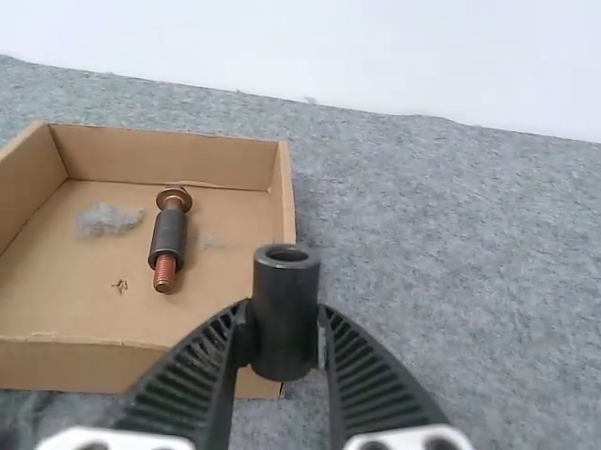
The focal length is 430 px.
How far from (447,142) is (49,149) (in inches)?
11.58

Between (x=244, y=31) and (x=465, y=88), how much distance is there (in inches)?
7.90

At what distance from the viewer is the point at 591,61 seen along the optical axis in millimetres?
353

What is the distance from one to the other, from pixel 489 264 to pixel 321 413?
0.459 ft

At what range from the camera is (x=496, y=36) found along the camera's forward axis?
13.61 inches

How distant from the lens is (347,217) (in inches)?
10.64

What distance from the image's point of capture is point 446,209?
289mm

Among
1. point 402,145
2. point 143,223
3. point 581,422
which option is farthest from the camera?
point 402,145

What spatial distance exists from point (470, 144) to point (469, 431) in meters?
0.25

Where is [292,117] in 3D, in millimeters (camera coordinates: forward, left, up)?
(363, 4, 90)

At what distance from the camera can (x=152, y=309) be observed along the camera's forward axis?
20.5 cm

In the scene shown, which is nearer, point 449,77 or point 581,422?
point 581,422

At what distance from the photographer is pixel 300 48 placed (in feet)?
1.19

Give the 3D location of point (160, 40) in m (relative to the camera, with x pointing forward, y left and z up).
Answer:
(0.368, 0.119, 0.157)

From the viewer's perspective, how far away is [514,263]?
256mm

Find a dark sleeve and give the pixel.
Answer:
(284, 304)

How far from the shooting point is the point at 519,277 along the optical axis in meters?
0.25
